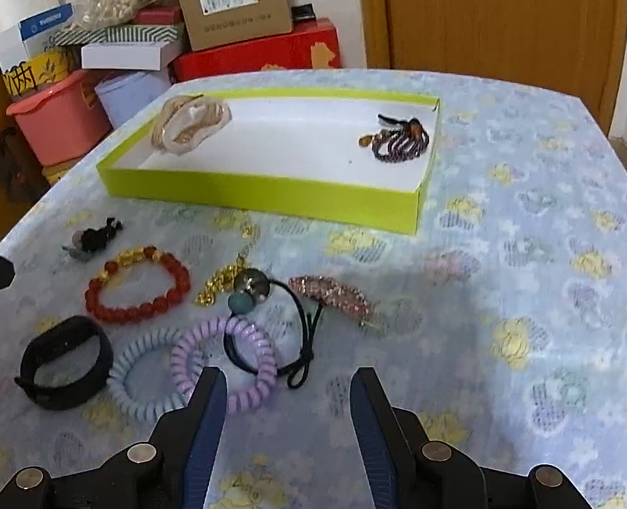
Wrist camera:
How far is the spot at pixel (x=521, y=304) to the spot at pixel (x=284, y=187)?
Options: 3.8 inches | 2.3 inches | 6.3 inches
6.3 inches
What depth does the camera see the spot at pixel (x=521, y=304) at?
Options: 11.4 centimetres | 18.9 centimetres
18.9 centimetres
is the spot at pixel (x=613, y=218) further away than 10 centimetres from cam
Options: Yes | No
Yes
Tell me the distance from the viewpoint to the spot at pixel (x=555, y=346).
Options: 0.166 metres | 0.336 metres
0.166 metres
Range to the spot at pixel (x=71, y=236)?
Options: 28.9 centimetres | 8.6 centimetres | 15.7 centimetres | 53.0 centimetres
28.9 centimetres
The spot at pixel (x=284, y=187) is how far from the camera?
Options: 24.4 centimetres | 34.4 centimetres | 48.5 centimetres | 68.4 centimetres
24.4 centimetres
